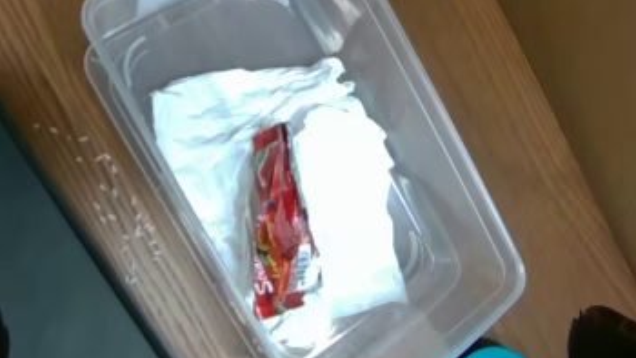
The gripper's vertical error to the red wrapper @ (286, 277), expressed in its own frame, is 20 cm down.
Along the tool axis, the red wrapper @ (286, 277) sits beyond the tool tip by 25 cm.
